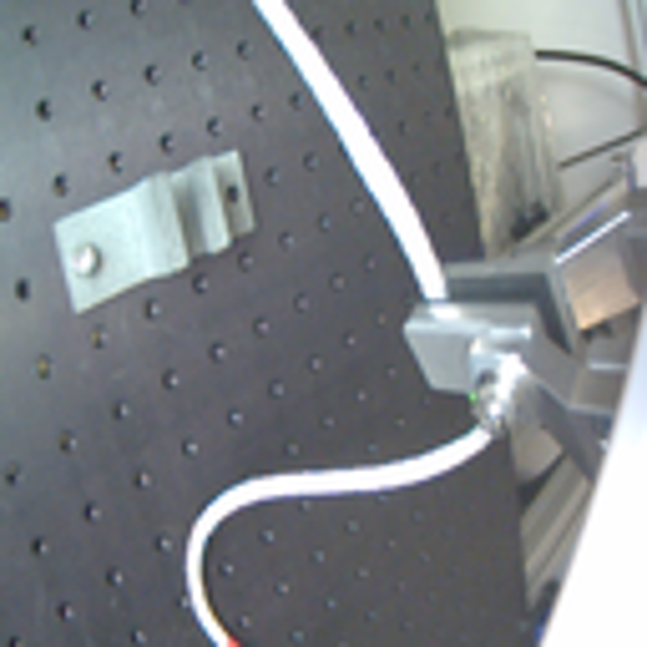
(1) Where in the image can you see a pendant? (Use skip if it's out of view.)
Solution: skip
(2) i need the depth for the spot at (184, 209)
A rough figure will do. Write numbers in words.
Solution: Nine inches.
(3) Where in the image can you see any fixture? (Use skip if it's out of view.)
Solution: (154, 229)
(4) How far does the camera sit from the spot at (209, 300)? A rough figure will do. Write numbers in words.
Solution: Nine inches.
